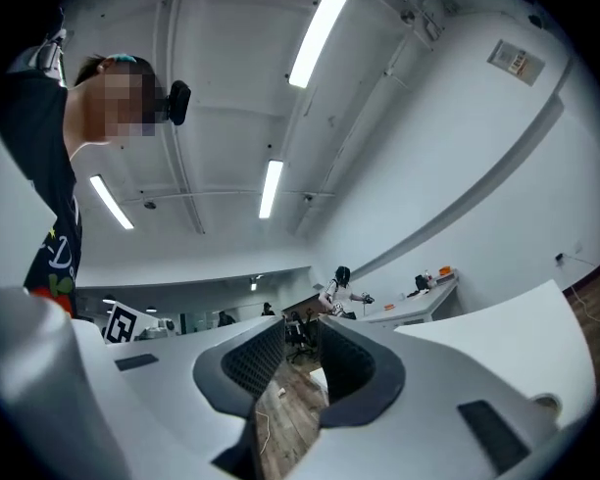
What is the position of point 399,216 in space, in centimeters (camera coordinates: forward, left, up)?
(188.3, -142.2, 34.4)

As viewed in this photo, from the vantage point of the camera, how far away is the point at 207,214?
3057 millimetres

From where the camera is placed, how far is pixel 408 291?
190.6 cm

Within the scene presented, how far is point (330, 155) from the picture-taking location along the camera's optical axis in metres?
2.533

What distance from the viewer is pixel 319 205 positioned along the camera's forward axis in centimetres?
345.1

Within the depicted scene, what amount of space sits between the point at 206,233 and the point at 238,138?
2618 mm

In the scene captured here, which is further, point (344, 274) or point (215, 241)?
point (215, 241)

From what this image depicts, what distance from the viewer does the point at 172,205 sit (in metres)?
2.573

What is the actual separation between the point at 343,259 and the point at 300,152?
2.284 meters

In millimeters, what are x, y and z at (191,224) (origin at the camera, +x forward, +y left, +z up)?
(3230, 2728, 386)

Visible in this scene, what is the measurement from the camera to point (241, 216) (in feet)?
11.360

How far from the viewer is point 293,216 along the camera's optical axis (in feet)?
12.731

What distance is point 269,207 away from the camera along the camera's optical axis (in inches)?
102.11

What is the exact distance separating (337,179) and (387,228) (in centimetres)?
144.5

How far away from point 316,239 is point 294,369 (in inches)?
122.76

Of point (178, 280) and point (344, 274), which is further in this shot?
point (178, 280)

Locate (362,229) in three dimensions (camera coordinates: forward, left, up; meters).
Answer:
(2.571, -1.128, 0.187)

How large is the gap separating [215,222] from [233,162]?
5.721ft

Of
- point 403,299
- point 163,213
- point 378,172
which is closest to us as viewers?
point 403,299

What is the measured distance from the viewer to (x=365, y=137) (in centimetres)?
210.2

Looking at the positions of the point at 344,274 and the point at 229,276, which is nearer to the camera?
the point at 344,274

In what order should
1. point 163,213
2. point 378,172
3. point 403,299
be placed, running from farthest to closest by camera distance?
point 163,213 > point 378,172 > point 403,299

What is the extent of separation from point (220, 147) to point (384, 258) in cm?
326.5
